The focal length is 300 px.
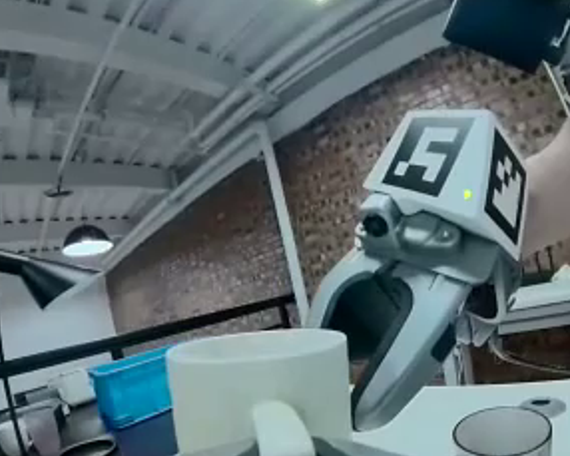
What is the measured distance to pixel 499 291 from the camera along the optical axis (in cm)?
15.2

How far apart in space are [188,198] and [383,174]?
384.5cm

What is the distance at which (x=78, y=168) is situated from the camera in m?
3.194

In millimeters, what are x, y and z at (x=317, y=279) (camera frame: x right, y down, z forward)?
(280, 435, 2511)

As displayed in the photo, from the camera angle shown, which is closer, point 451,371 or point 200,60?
point 451,371

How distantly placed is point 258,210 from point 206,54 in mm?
1463

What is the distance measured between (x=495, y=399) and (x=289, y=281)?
7.866ft

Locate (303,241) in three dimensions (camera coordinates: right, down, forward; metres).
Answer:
(0.164, 0.118, 2.616)

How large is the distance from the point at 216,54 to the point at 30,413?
2.693 meters

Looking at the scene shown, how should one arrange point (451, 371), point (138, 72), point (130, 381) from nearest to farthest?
point (130, 381), point (451, 371), point (138, 72)

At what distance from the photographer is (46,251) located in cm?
448.0

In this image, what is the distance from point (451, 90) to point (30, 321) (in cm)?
635.4

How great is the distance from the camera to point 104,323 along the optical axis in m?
4.979

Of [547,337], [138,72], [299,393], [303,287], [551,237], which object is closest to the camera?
[299,393]

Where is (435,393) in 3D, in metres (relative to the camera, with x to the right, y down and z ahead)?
(0.266, 0.279, 0.437)

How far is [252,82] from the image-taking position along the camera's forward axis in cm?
240.3

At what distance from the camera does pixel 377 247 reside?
19.6 centimetres

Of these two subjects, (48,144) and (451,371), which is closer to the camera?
(451,371)

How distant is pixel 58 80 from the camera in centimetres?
204.7

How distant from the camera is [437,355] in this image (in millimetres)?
139

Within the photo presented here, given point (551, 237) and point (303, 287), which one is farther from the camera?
point (303, 287)

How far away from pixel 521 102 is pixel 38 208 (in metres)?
5.488

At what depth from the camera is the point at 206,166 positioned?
3317mm
